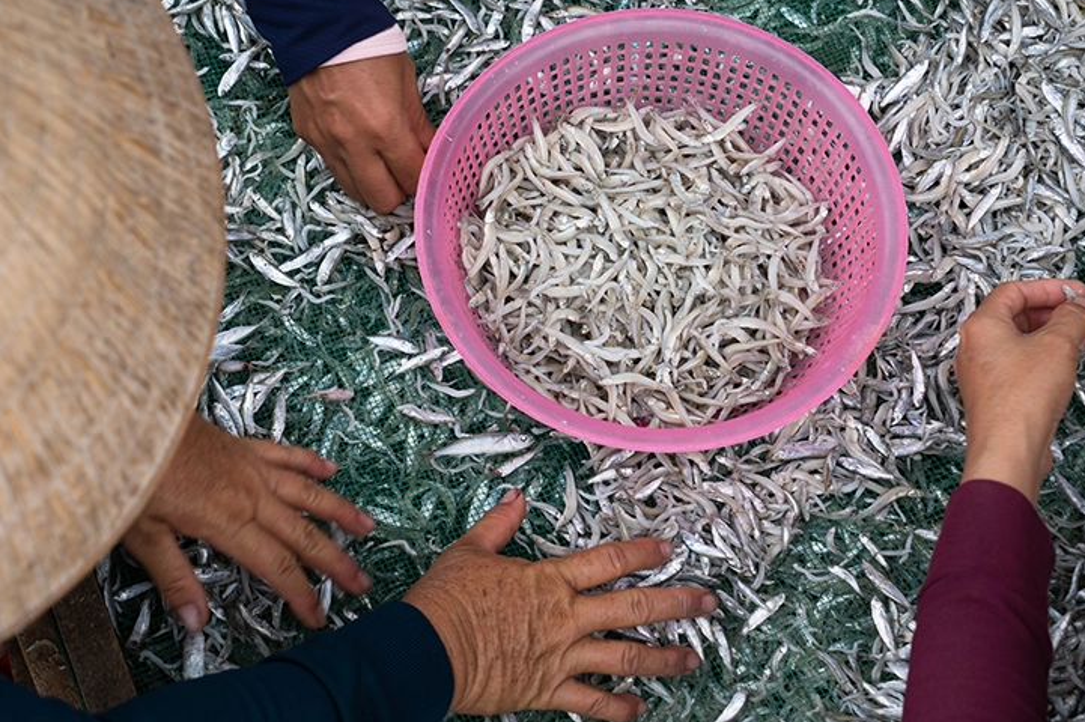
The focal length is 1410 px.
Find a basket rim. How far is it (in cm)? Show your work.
Position in the image: (757, 415)
Opposite edges: (419, 235), (906, 235)
Span in the image = 906 - 419 = 487 px
True span ≈ 27.8 cm
Depth = focal length * true span / span in the image = 1410 * 27.8 / 487 = 80.5 cm
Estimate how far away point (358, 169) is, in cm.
85.8
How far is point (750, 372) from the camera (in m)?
0.862
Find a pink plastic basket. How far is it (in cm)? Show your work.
Position in the image: (677, 81)
Opposite edges: (438, 131), (908, 239)
Span in the image = sqrt((908 - 438)^2 + (239 - 131)^2) = 482 px
True span ≈ 29.2 cm
Depth = focal length * true span / span in the image = 1410 * 29.2 / 482 = 85.4 cm
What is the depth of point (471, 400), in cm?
87.8
